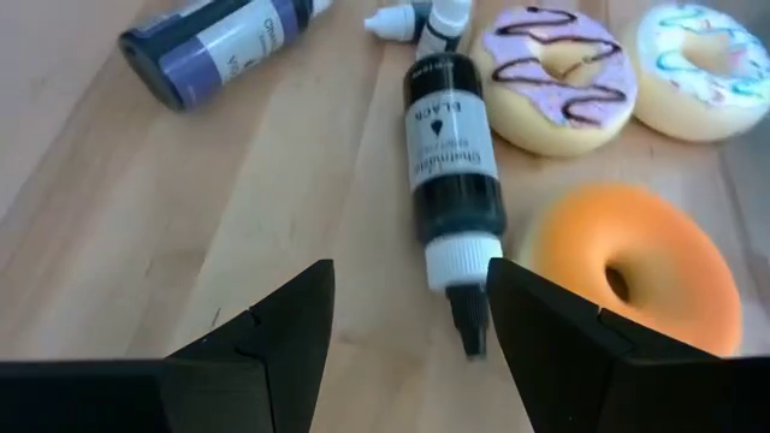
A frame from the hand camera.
Turn the picture upside down. Is the black bottle at (451, 181) now to the left or right of the purple-labelled bottle at (223, 48)?
left
If the purple-labelled bottle at (223, 48) were moved halfway toward the black bottle at (451, 181), would it then be right of the black bottle at (451, 181) in the camera's view?
no
